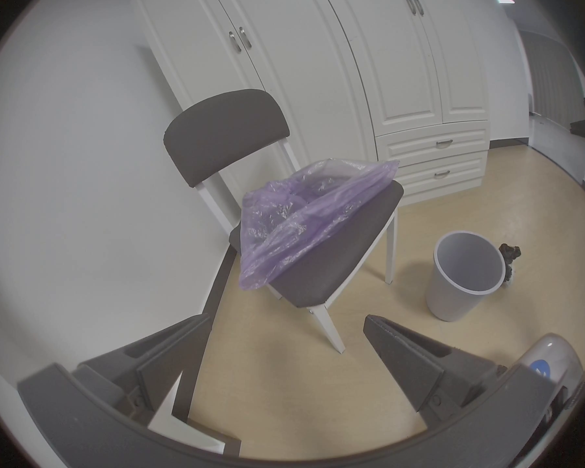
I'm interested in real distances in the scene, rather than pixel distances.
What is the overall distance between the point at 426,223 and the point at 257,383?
1.080 meters

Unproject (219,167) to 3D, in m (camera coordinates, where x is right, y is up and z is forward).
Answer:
(-0.206, 0.190, 0.436)

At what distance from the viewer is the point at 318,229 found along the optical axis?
28.5 cm

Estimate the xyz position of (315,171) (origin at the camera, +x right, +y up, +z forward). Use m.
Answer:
(0.062, 0.162, 0.425)

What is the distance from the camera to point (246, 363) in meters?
0.572

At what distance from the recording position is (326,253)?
11.20 inches

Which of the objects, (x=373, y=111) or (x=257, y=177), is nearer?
(x=373, y=111)

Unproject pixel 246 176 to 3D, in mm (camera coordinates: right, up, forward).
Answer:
(-239, 304, 843)

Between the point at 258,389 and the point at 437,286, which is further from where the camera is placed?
the point at 258,389

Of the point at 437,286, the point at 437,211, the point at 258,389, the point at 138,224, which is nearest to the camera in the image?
the point at 437,286

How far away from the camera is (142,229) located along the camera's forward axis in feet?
1.819

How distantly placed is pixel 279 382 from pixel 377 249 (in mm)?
708

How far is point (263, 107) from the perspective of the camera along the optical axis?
0.463m

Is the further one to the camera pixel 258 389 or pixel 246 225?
pixel 258 389

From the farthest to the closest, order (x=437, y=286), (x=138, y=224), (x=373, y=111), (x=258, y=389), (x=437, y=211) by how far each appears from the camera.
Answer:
(x=437, y=211) → (x=373, y=111) → (x=138, y=224) → (x=258, y=389) → (x=437, y=286)

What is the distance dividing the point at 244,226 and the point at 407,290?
64.7cm

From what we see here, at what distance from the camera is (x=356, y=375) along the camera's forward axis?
427 mm

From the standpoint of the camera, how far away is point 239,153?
458mm

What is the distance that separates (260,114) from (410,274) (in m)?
0.822

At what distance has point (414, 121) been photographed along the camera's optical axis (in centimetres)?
60.4

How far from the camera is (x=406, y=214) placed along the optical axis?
0.866 meters

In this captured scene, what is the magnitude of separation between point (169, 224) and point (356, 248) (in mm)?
823

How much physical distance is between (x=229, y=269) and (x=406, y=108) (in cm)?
131.9
